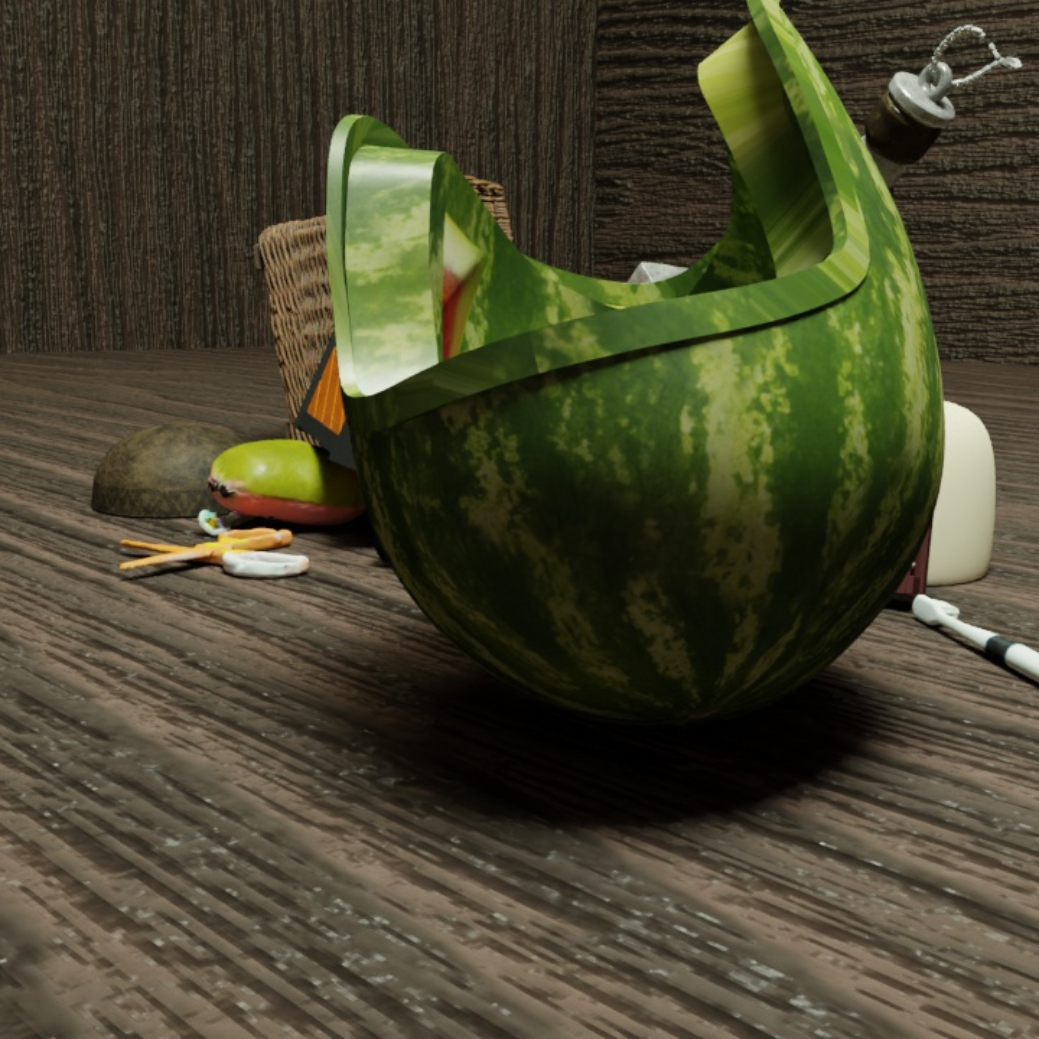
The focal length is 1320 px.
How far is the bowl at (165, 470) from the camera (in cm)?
93.9
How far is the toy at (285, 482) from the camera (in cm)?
86.1
